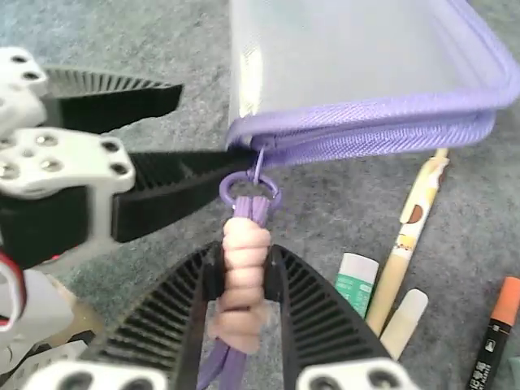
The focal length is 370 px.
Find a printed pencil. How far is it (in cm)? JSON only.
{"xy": [410, 236], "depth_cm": 21.5}
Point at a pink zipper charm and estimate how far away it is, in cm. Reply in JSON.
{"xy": [242, 280], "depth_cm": 12.5}
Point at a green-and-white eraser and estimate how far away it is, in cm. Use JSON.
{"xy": [357, 280], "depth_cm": 20.7}
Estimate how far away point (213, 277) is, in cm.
11.8
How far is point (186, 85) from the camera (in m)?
0.275
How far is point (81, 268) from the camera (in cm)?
24.1
